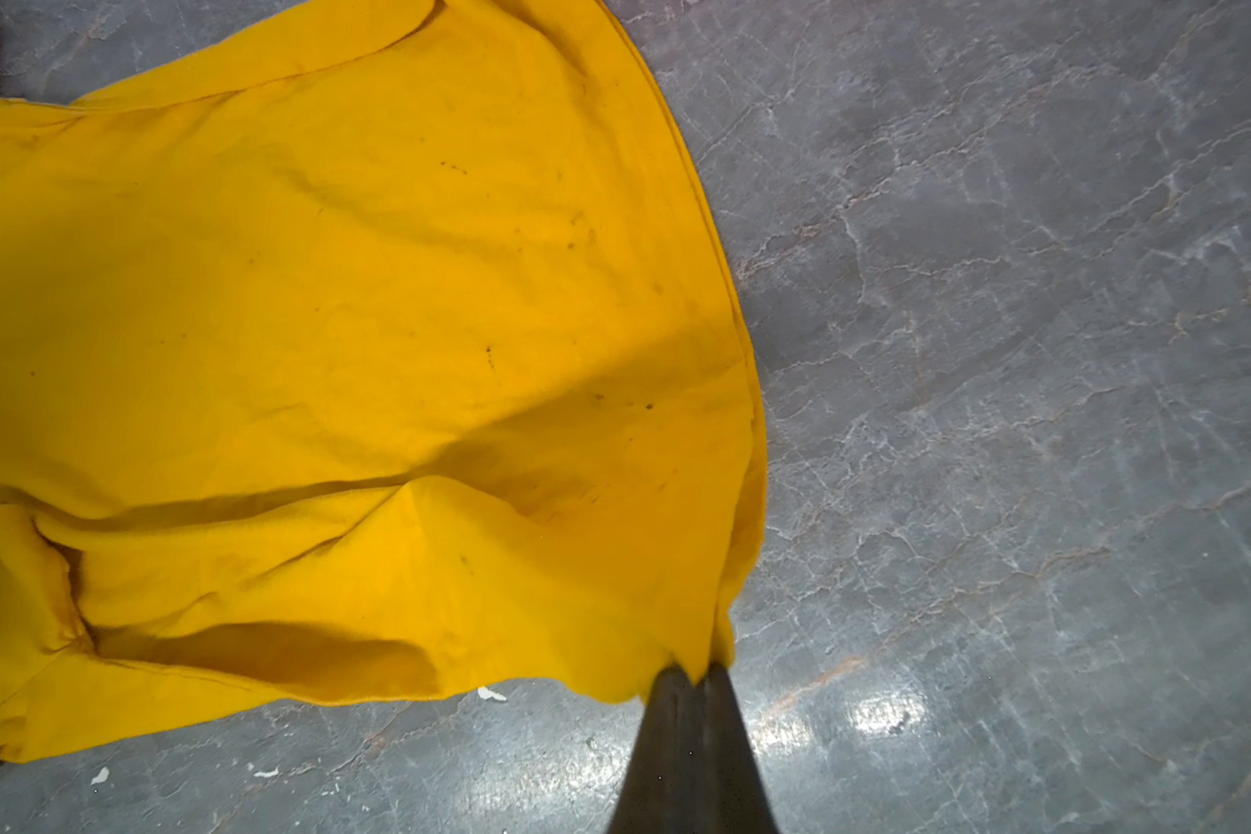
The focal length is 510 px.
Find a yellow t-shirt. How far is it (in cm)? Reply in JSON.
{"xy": [373, 418], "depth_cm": 25.7}
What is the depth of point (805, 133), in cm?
24.5
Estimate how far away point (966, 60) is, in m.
0.238
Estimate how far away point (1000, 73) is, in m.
0.235
